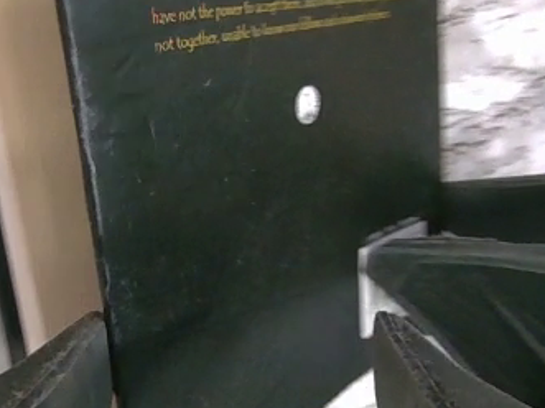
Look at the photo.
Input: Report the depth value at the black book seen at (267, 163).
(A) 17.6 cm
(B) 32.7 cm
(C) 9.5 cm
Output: A
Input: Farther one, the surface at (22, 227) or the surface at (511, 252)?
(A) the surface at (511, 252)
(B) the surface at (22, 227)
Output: A
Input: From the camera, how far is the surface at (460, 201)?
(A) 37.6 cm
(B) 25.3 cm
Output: B
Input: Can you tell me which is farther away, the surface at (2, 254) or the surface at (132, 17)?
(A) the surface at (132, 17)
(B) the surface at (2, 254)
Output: B
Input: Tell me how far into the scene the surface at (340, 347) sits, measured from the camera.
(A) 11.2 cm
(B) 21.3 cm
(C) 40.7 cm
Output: B
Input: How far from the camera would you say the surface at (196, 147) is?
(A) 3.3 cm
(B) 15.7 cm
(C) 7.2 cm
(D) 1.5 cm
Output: B
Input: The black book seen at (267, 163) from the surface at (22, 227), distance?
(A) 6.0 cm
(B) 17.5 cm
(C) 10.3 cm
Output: A
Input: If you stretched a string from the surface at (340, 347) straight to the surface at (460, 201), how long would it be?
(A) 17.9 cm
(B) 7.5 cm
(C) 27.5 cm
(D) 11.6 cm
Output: B
